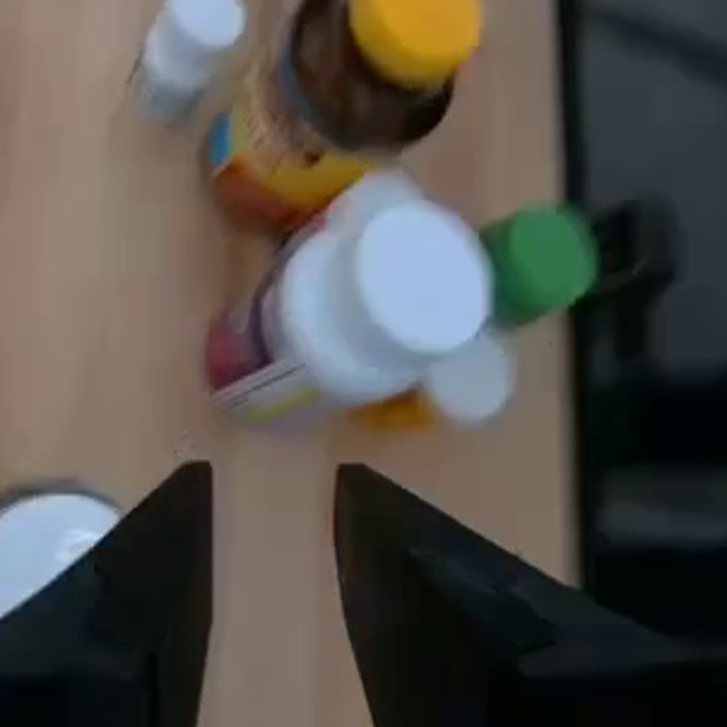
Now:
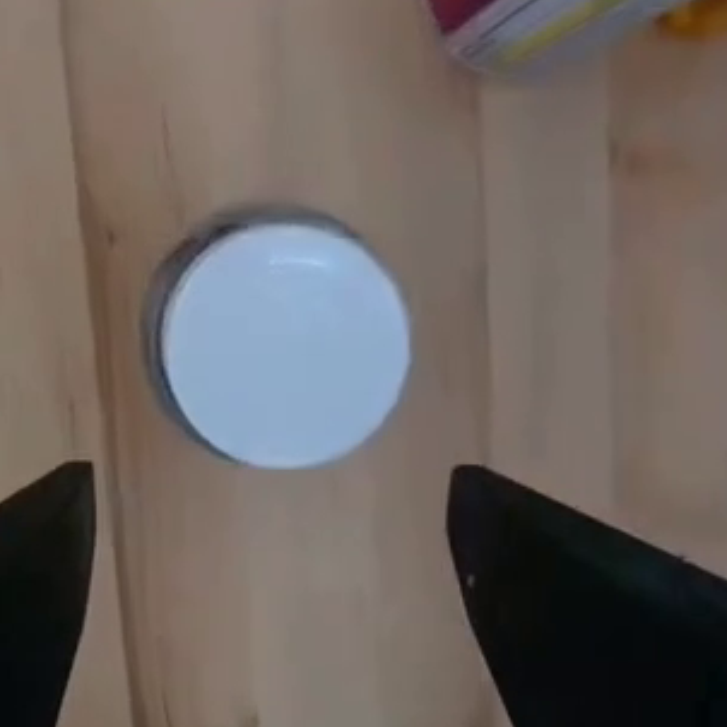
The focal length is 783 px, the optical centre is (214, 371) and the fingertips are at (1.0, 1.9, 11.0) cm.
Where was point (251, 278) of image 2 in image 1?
[46, 534]
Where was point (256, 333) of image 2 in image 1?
[39, 576]
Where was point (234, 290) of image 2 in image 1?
[31, 541]
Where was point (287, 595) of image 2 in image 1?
out of view
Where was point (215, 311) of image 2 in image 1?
[6, 564]
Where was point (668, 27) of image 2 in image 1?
[359, 419]
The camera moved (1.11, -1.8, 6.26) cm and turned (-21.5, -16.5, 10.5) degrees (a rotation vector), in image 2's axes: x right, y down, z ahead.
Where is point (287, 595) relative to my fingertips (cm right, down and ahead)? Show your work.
Same point in image 1: out of view, so can't triangulate
Estimated depth ~ 29.9 cm
Right of the camera = (x - centre x) * depth / focal length = (287 - 214) * 29.9 / 783 = 2.8 cm
Down from the camera = (y - centre y) * depth / focal length = (595 - 371) * 29.9 / 783 = 8.6 cm
From the fingertips = (right, down, depth) - fingertips = (2.8, 8.6, 29.9) - (1.0, 1.9, 11.0) = (1.8, 6.7, 18.9) cm
Would the fingertips close on that exact spot? no
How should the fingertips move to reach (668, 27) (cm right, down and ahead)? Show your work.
Same point in image 1: (359, 419)
Lens distortion: too large to triangulate
Estimated depth ~ 27.5 cm
Right of the camera ~ 16.2 cm
Down from the camera ~ -12.2 cm
From the fingertips = (right, down, depth) - fingertips = (16.2, -12.2, 27.5) - (1.0, 1.9, 11.0) = (15.2, -14.1, 16.5) cm
Would the fingertips close on that exact spot? no
